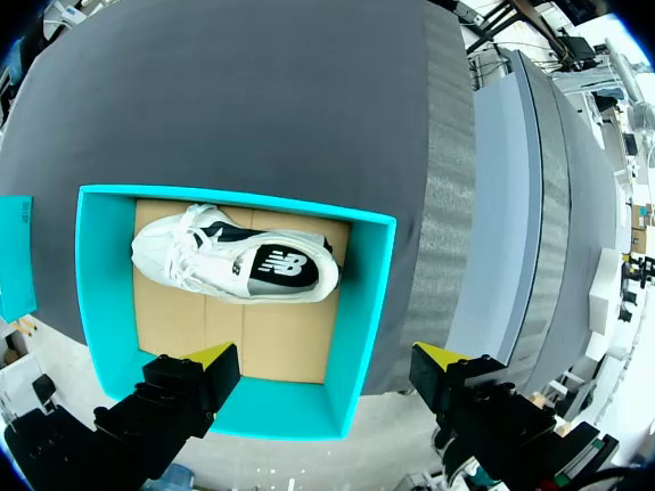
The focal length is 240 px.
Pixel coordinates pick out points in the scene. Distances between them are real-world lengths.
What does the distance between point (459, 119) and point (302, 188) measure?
352 mm

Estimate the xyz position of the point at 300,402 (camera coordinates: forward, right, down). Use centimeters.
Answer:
(32.0, -4.3, 24.7)

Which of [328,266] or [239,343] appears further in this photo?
[239,343]

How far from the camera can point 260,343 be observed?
0.35 metres

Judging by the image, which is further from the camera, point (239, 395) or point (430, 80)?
point (430, 80)

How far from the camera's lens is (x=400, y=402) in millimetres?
1334

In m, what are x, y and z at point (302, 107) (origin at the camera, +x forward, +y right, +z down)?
(0.334, -0.039, -0.217)

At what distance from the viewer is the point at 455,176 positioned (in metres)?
0.39

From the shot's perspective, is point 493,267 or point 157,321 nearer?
point 157,321

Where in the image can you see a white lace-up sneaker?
[238, 262]

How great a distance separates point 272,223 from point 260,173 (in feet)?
0.25

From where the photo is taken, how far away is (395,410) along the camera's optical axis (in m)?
1.34

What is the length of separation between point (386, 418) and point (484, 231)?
55.91 inches

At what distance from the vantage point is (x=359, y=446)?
1343 mm

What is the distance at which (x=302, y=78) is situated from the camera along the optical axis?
328 millimetres

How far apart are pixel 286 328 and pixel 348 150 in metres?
0.29

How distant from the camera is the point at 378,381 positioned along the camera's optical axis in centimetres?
40.9

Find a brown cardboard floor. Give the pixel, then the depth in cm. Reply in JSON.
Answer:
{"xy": [272, 341], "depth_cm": 35.9}

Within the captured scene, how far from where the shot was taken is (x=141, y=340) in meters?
0.32
